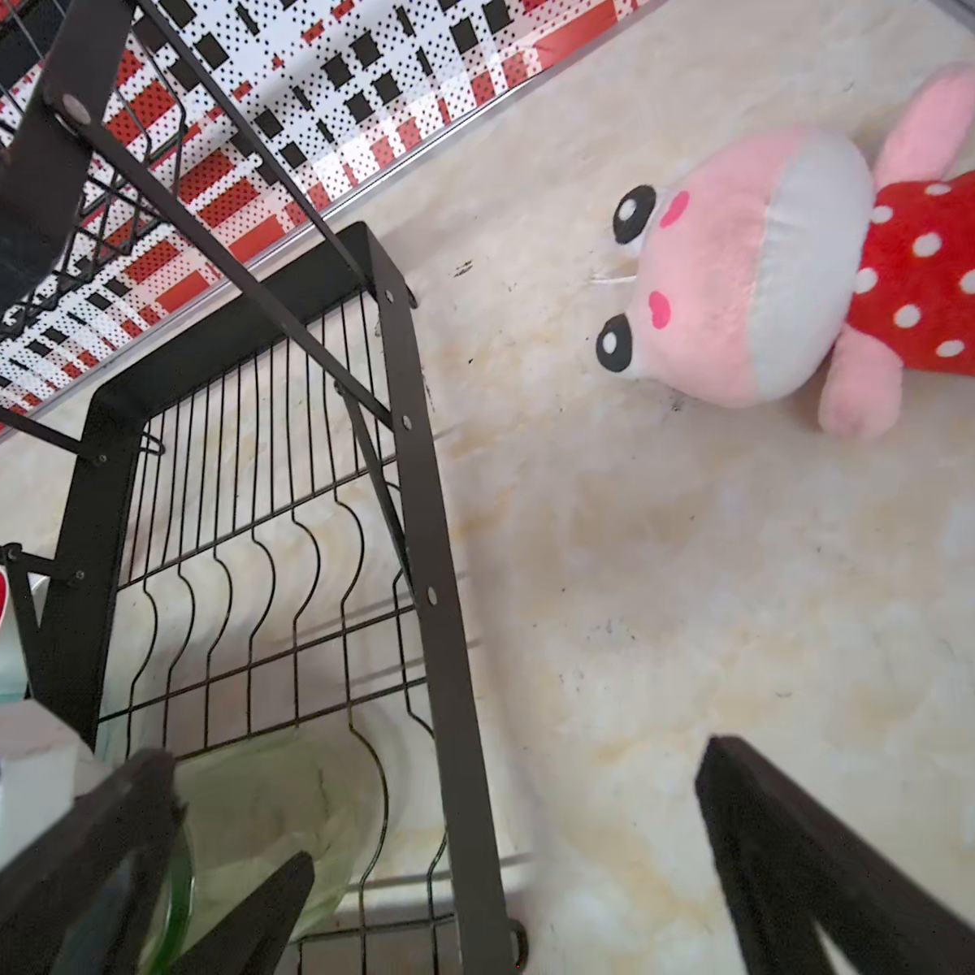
The forward distance from the fingertips along the tool axis to the black dish rack @ (253,502) is 28 cm.
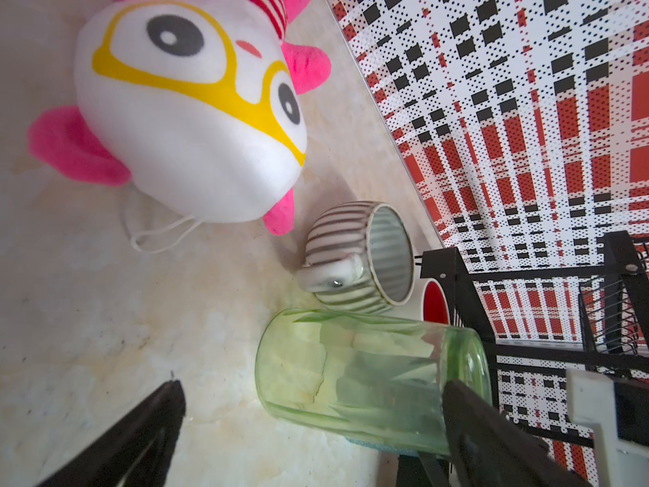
The forward distance from the fingertips along the tool axis to the white mug @ (356,271) is 11 cm.
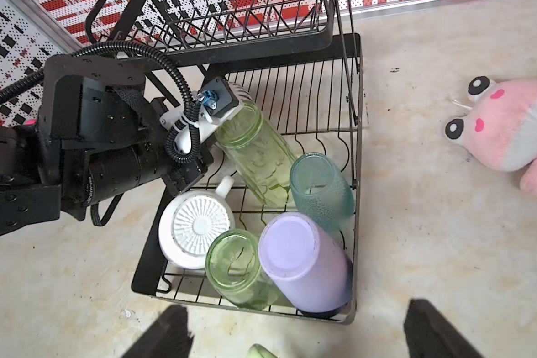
The forward distance from the fingertips along the tool axis to the teal tumbler is 23 cm.
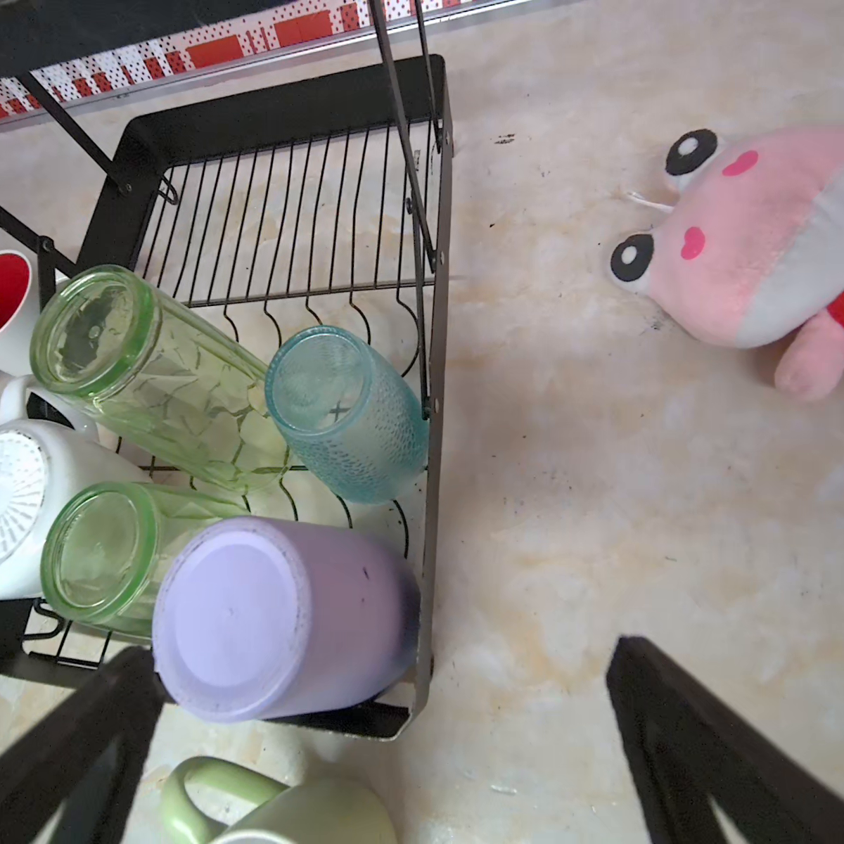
The forward distance from the fingertips along the tool axis to the white mug @ (6,490) is 15 cm.
